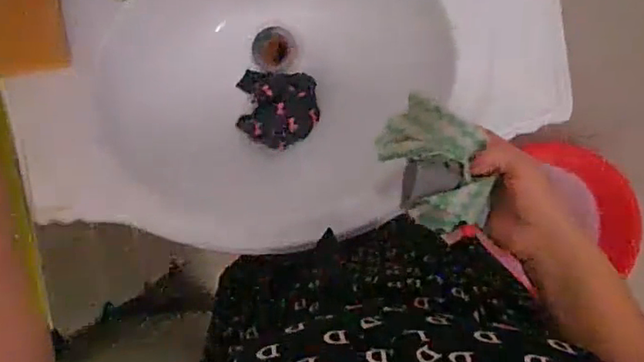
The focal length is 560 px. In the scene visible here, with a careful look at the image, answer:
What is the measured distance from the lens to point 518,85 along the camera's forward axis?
22.88 inches

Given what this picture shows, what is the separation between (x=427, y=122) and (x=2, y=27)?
0.414 m

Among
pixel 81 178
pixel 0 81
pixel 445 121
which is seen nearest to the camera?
pixel 445 121

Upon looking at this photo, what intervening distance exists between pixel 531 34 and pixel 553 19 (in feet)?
0.086

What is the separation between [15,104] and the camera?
56.4 cm

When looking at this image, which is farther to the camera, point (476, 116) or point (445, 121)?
point (476, 116)

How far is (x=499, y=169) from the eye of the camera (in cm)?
46.1

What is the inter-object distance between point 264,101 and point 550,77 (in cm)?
31.2

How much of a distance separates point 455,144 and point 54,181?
429 millimetres

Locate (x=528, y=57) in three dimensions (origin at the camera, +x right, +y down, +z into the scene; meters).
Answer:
(0.209, -0.126, 0.577)

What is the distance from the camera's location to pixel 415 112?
1.584 feet

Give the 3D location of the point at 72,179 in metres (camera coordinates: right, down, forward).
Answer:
(-0.280, -0.002, 0.617)

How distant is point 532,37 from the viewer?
22.61 inches

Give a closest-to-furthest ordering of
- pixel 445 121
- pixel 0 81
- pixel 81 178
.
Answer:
pixel 445 121
pixel 0 81
pixel 81 178

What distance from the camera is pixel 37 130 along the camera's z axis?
0.585 metres

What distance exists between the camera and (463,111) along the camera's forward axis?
59.0 centimetres

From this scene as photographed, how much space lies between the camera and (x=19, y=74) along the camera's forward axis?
21.99 inches

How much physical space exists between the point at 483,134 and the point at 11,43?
45.7cm

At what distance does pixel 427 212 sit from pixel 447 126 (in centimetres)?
7.4

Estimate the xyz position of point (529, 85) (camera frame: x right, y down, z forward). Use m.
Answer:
(0.212, -0.097, 0.580)

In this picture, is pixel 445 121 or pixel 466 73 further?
pixel 466 73

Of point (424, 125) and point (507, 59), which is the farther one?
point (507, 59)

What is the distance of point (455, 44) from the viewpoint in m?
0.581
